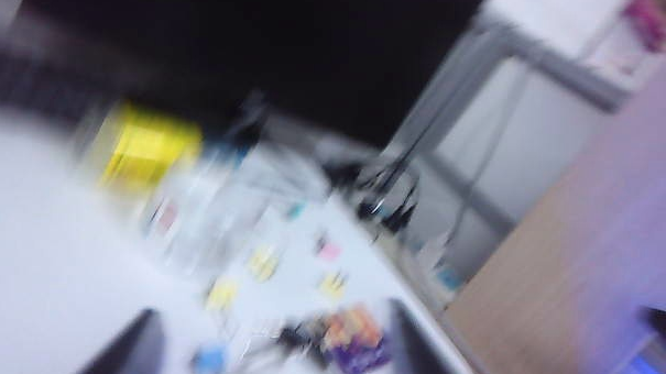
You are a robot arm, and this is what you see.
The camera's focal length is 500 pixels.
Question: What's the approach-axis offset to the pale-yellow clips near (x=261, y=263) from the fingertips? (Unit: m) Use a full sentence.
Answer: The forward offset of the pale-yellow clips near (x=261, y=263) from the gripper's fingertips along the approach axis is 0.318 m.

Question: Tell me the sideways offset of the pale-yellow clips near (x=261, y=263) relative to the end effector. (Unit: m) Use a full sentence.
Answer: For the fingers to line up with the pale-yellow clips near (x=261, y=263), the hand should shift 0.058 m to the left.

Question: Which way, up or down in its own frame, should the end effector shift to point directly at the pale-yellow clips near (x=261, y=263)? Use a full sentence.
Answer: In the gripper's frame, the vertical direction toward the pale-yellow clips near (x=261, y=263) is down.

